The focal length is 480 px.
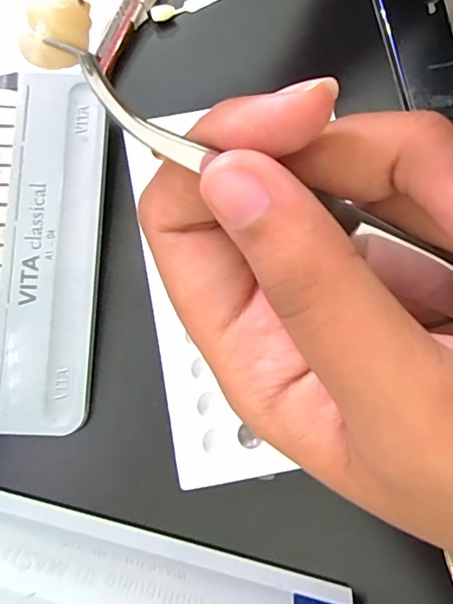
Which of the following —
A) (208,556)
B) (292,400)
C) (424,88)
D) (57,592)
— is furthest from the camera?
(424,88)

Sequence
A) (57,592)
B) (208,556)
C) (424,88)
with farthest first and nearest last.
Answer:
1. (424,88)
2. (208,556)
3. (57,592)

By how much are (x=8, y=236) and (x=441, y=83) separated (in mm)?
205

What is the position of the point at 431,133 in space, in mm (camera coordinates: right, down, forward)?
(33, -28, 76)

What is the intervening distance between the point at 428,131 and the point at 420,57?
0.179 metres

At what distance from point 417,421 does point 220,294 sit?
0.041 metres

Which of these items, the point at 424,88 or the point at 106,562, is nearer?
the point at 106,562

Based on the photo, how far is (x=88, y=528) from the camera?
184 millimetres

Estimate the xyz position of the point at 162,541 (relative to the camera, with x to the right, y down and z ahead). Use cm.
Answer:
(-2.4, 8.8, 18.6)

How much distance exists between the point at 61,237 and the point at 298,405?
14.0 centimetres

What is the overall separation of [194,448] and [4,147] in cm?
14.5

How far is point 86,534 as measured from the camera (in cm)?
18.2

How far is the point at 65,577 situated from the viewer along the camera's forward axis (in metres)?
0.168

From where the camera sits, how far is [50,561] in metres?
0.171

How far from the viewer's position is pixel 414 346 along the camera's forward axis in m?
0.073

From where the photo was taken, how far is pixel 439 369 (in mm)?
72

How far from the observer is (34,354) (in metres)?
0.192

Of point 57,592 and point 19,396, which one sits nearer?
point 57,592

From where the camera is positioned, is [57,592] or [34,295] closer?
[57,592]

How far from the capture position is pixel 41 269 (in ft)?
0.639

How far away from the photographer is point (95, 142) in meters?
0.198

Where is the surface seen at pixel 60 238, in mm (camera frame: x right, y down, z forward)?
(-68, -26, 196)

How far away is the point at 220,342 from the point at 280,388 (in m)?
0.014
